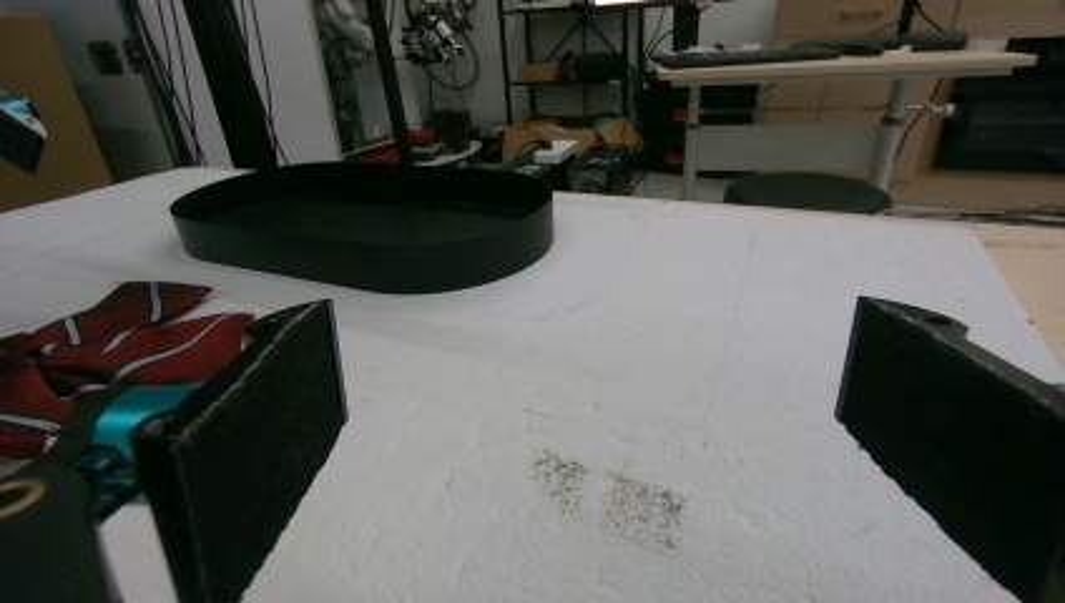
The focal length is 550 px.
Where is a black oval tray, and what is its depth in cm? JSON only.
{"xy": [390, 229], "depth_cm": 40.4}
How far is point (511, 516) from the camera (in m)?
0.165
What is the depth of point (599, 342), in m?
0.248
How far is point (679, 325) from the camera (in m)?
0.259
